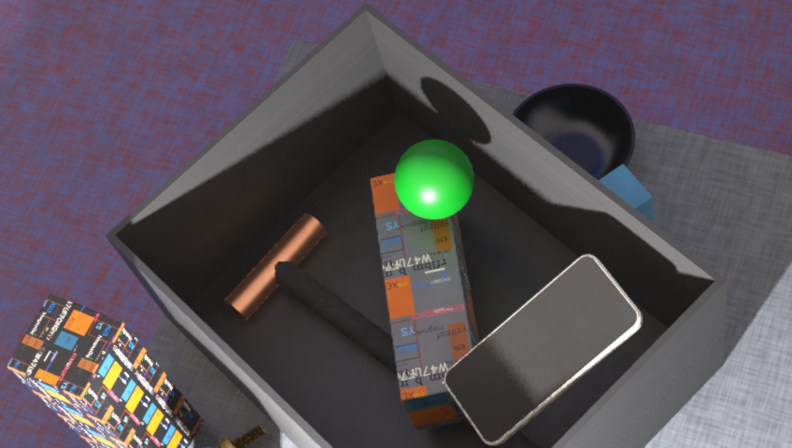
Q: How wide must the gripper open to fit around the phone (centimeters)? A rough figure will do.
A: 8
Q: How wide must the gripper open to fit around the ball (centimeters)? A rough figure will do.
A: 6
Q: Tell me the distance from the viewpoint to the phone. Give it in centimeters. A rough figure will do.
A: 116
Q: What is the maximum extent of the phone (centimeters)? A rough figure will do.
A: 16
